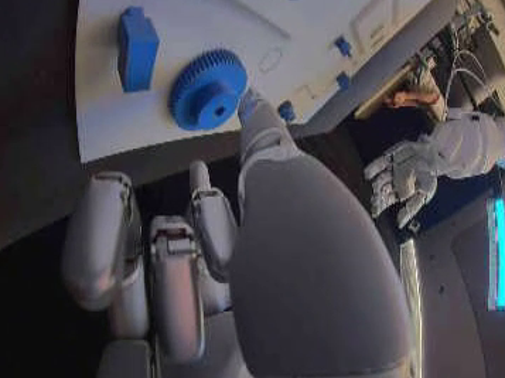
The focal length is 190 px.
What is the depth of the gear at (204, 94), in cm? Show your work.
Physical span ≈ 5.6 cm
Opposite edges: (188, 129), (227, 50)
Span in the image = √((227 − 188)² + (129 − 50)²) = 88 px
Distance from the camera = focal length × physical span / span in the image = 190 × 5.6 / 88 = 12.1 cm
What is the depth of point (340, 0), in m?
0.12
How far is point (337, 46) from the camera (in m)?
0.18
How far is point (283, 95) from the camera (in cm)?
22.8
